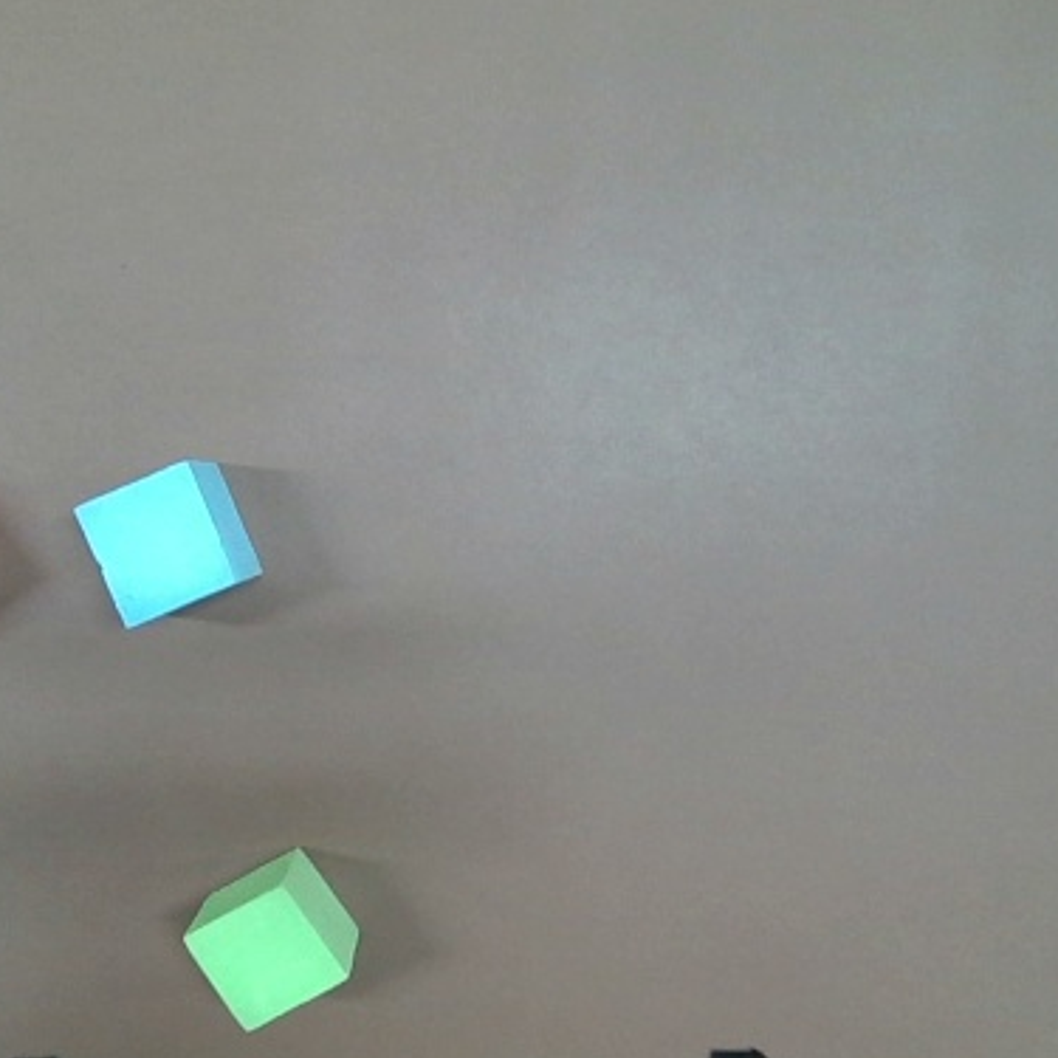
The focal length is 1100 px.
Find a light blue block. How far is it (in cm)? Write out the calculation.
Location: (170, 545)
Edges: (101, 568), (239, 510)
Apparent size = √((239 − 101)² + (568 − 510)²) = 150 px
Real size ≈ 7.2 cm
Depth = focal length × real size ÷ apparent size = 1100 × 7.2 ÷ 150 = 52.8 cm
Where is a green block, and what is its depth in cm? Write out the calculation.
Location: (272, 935)
Edges: (209, 979), (338, 902)
Apparent size = √((338 − 209)² + (979 − 902)²) = 150 px
Real size ≈ 7.5 cm
Depth = focal length × real size ÷ apparent size = 1100 × 7.5 ÷ 150 = 55.0 cm
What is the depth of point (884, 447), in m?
0.547
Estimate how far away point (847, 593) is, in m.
0.560
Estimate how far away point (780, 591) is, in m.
0.560
